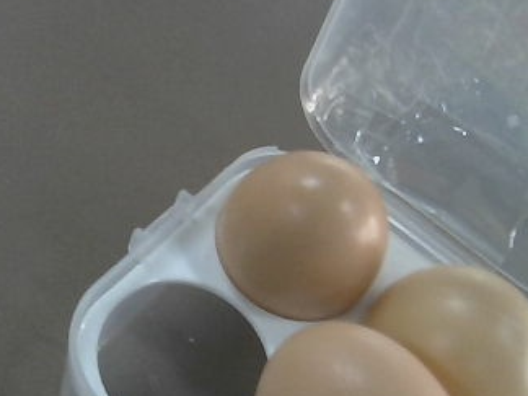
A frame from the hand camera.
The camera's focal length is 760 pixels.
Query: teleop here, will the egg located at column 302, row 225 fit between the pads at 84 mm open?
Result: Yes
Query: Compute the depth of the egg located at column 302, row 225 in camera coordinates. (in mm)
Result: Around 176 mm
